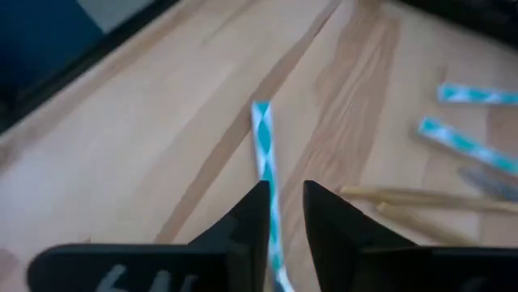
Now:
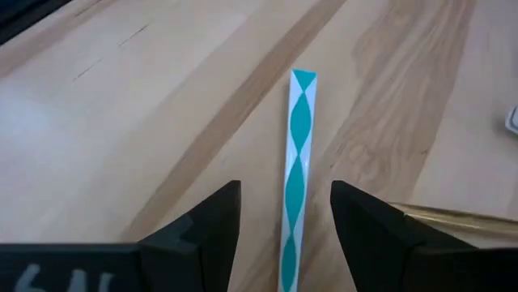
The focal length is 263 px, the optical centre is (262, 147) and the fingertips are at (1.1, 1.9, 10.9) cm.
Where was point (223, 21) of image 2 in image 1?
[215, 73]
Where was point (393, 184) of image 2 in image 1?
[348, 174]
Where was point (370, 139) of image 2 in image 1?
[330, 146]
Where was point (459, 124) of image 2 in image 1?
[388, 131]
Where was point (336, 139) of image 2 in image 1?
[306, 149]
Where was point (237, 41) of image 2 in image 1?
[227, 88]
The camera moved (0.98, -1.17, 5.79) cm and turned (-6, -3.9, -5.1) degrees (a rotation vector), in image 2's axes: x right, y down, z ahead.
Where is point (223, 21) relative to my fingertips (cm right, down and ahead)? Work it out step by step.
Same point in image 1: (215, 73)
Lens distortion: small
Without the rotation = (215, 73) rotated by (6, 3.9, 5.1) degrees = (240, 40)
Parallax in y = 40 - 21 = 19 px
Pixels from centre = 40 - 147 = -107 px
Depth = (focal length · move down - pixels from centre · move ahead) / parallax = (263 · (-1.17) - (-107) · 5.79) / 19 = (-307.71 - (-619.53)) / 19 = 311.82 / 19 = 16.4 cm
Right of the camera = (x - centre x) · depth / focal length = (223 - 262) · 16.4 / 263 = -2.4 cm
Down from the camera = (y - centre y) · depth / focal length = (21 - 147) · 16.4 / 263 = -7.9 cm
From the fingertips = (right, down, depth) - fingertips = (-2.4, -7.9, 16.4) - (1.1, 1.9, 10.9) = (-3.5, -9.8, 5.5) cm
Would closing now pinch that exact spot? no
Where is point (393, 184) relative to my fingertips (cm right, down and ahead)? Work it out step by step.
Same point in image 1: (348, 174)
Lens distortion: small
Without the rotation = (348, 174) rotated by (6, 3.9, 5.1) degrees = (366, 155)
Parallax in y = 155 - 184 = -29 px
Pixels from centre = 155 - 147 = 8 px
Depth = (focal length · move down - pixels from centre · move ahead) / parallax = (263 · (-1.17) - 8 · 5.79) / (-29) = (-307.71 - 46.32) / (-29) = -354.03 / (-29) = 12.2 cm
Right of the camera = (x - centre x) · depth / focal length = (393 - 262) · 12.2 / 263 = 6.1 cm
Down from the camera = (y - centre y) · depth / focal length = (184 - 147) · 12.2 / 263 = 1.7 cm
From the fingertips = (right, down, depth) - fingertips = (6.1, 1.7, 12.2) - (1.1, 1.9, 10.9) = (5.0, -0.2, 1.3) cm
Would closing now pinch that exact spot? no
